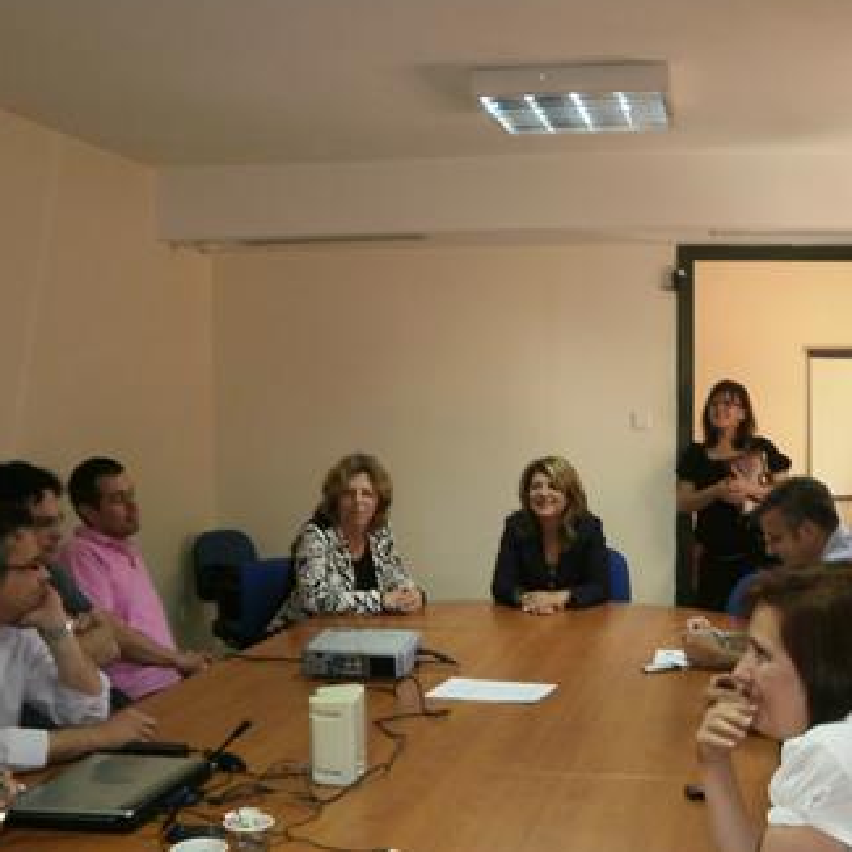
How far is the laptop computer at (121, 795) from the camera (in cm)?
241.8
